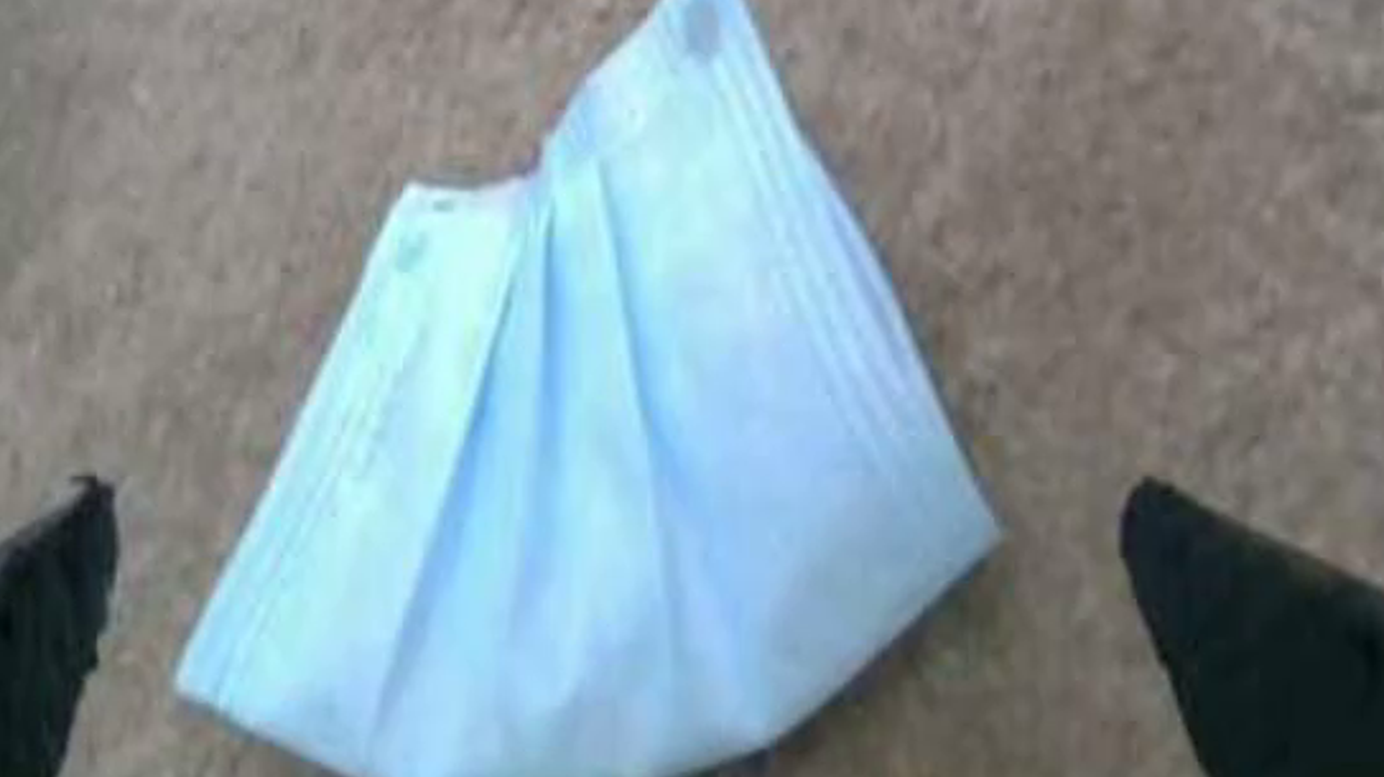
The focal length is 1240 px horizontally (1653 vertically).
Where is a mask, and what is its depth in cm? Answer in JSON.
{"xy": [602, 515], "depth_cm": 17.8}
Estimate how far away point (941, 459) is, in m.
0.158
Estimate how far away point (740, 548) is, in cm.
16.6
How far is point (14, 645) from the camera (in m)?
0.101
